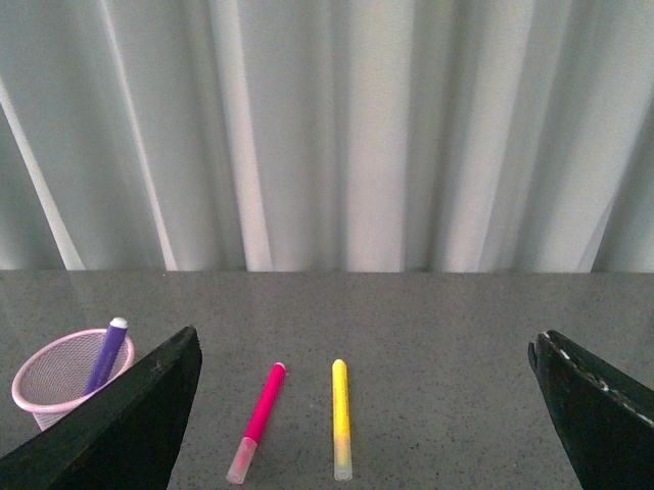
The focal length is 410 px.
Question: Is the gripper going to be short of the purple pen seen at [117, 329] even after moving 8 centimeters in the direction it points?
a: Yes
b: No
Answer: a

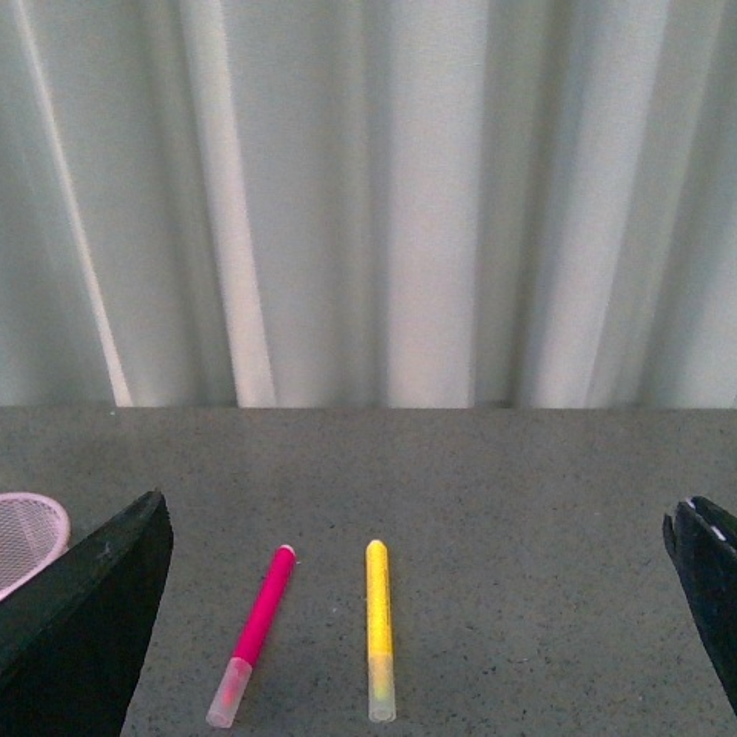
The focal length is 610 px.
Question: Is the gripper going to be short of the pink pen even after moving 6 centimeters in the direction it points?
a: No
b: Yes
Answer: b

